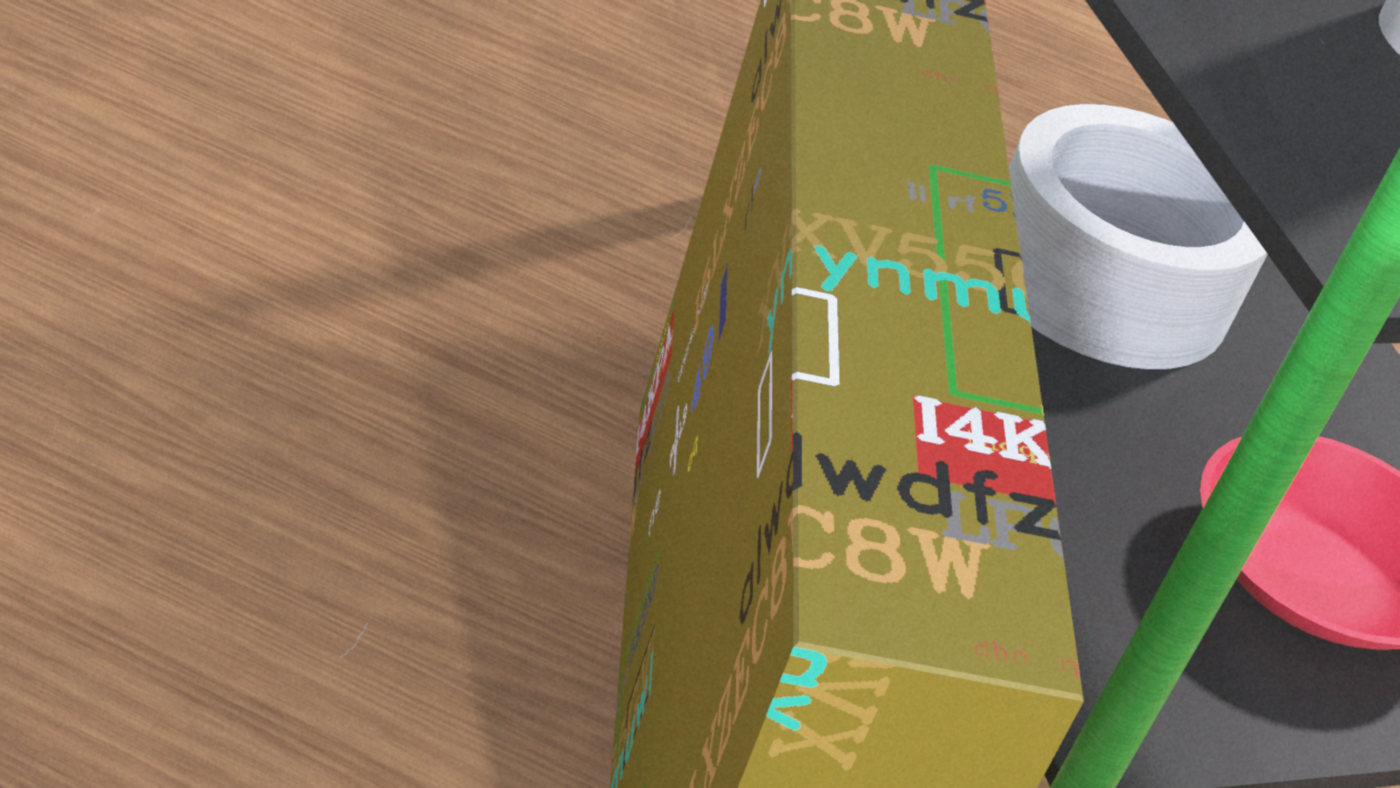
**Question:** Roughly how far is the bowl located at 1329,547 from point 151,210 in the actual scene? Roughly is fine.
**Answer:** 42 centimetres

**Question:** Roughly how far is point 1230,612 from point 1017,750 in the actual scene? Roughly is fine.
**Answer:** 33 centimetres

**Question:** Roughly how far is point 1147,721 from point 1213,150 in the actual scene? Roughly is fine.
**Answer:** 16 centimetres

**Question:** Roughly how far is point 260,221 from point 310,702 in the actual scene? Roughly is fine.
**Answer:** 22 centimetres

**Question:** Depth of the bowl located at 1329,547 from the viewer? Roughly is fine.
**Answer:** 73 centimetres

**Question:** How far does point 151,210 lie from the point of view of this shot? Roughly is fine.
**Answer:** 74 centimetres

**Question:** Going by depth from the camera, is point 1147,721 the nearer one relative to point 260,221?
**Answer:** yes

